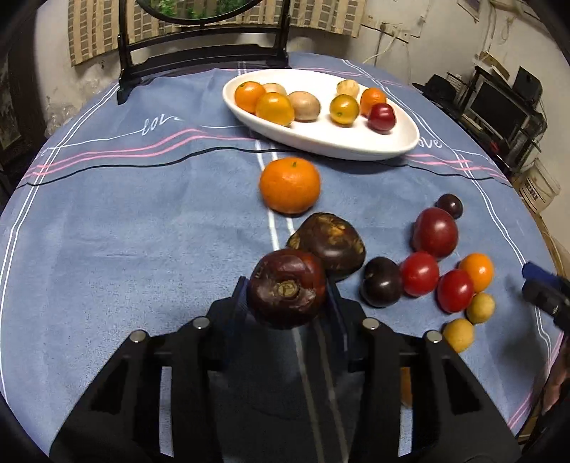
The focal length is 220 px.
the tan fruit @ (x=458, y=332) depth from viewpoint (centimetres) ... 9.6
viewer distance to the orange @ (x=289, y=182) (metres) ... 0.142
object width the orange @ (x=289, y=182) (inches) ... 1.7
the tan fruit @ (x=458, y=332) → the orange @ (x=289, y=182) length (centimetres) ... 15.3
